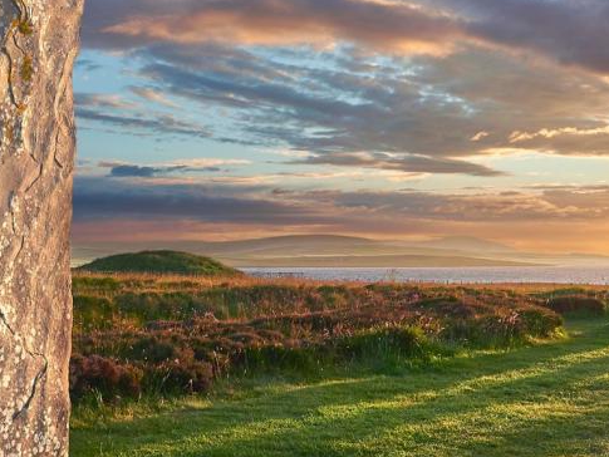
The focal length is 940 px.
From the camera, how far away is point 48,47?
30.9ft

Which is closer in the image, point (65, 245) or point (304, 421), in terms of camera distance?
point (65, 245)

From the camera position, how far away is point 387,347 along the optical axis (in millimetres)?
18880

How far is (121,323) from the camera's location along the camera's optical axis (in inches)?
980

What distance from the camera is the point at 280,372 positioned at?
17.4 meters

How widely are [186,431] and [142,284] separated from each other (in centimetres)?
1996

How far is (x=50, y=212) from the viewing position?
373 inches

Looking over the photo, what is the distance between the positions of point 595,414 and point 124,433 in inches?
273

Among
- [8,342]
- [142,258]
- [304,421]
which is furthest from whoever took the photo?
[142,258]

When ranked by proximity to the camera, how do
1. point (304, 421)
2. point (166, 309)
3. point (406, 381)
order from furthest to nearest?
point (166, 309) → point (406, 381) → point (304, 421)

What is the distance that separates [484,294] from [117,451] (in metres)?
19.6

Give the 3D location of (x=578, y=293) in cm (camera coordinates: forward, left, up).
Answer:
(3433, -1010, -237)

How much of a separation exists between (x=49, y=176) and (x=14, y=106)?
32.0 inches

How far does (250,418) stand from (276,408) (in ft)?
2.39

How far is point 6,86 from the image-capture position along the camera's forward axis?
353 inches

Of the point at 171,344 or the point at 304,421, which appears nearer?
the point at 304,421

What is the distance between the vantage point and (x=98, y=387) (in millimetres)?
14949

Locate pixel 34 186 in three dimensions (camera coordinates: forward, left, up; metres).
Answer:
(9.25, 2.58, 0.42)

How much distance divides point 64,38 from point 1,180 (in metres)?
1.70

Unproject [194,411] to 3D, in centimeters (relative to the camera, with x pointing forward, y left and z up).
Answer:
(1448, 162, -270)

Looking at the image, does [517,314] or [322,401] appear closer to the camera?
[322,401]

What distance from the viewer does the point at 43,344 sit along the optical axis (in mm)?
9420

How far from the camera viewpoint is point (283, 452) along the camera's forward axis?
39.3 feet
